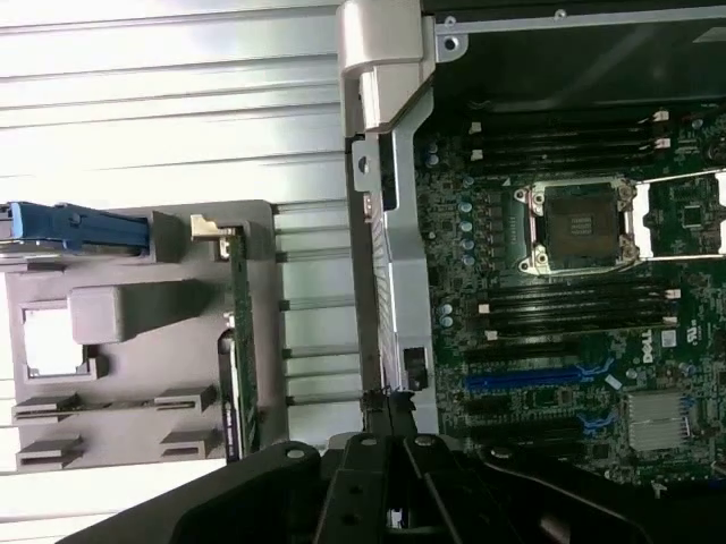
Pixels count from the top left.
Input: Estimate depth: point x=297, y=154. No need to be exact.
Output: about 37 centimeters
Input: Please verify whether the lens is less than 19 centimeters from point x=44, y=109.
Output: no
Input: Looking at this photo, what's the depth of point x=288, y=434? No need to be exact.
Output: about 37 centimeters
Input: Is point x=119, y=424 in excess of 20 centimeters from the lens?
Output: yes
